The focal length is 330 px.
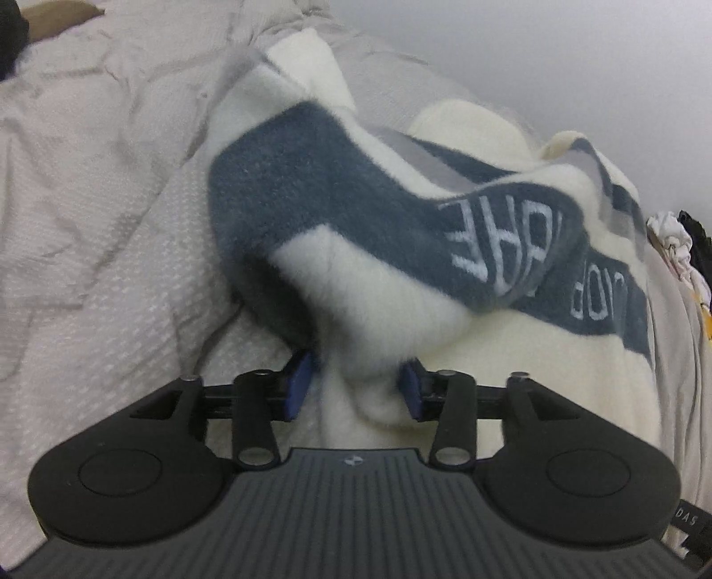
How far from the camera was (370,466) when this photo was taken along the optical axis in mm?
61

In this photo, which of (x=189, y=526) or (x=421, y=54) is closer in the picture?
(x=189, y=526)

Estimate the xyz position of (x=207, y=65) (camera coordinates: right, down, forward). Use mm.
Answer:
(-164, -244, 278)

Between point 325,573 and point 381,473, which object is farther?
point 381,473

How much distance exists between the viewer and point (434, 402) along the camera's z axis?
0.100m

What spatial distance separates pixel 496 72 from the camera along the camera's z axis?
2.866 feet

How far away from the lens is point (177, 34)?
275 mm

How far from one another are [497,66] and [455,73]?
0.154 m

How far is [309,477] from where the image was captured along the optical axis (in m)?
0.058

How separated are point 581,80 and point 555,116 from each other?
170mm

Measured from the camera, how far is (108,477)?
0.045 m

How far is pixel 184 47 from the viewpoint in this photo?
0.906ft

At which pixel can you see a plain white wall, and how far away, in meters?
[534, 53], 0.764 meters

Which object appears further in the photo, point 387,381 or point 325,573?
point 387,381

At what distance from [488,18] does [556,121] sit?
41.7 cm

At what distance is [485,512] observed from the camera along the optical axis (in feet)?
0.153

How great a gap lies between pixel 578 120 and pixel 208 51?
3.529ft

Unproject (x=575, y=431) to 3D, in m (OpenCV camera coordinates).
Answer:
(0.051, 0.033, 0.061)
